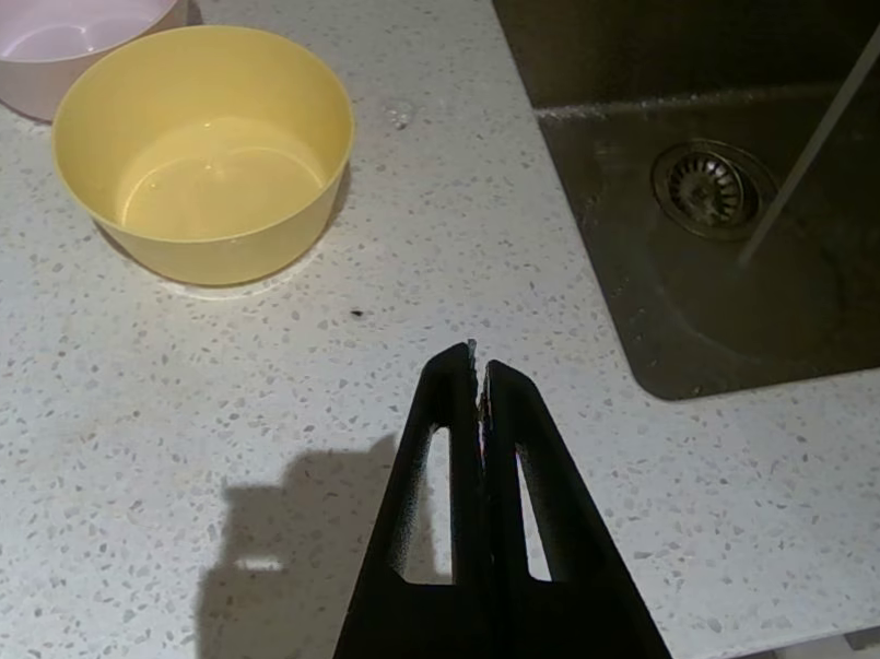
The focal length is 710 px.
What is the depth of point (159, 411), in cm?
28.3
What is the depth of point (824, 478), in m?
0.286
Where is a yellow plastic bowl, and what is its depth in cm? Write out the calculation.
Location: (203, 152)
Edge pixels: (117, 50), (312, 245)
Size in the image = sqrt((312 - 117)^2 + (245 - 50)^2) = 276 px
Physical size: about 12.1 cm
Depth = focal length * physical size / size in the image = 710 * 12.1 / 276 = 31.1 cm
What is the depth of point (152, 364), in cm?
29.2
